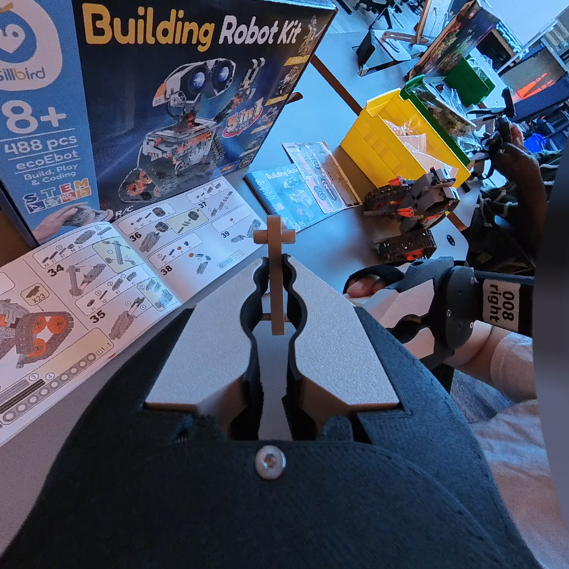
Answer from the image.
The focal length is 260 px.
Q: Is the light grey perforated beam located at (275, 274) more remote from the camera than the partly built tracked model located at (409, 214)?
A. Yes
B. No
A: B. No
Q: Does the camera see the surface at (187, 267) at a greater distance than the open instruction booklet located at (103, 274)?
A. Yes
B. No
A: A. Yes
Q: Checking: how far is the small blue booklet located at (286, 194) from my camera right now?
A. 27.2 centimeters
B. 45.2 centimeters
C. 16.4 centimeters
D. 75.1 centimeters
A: B. 45.2 centimeters
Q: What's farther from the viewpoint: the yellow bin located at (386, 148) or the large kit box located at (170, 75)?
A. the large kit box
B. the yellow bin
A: B. the yellow bin
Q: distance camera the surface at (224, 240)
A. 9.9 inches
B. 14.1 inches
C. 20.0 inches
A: B. 14.1 inches
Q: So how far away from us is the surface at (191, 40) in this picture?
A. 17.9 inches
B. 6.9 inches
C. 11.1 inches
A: B. 6.9 inches
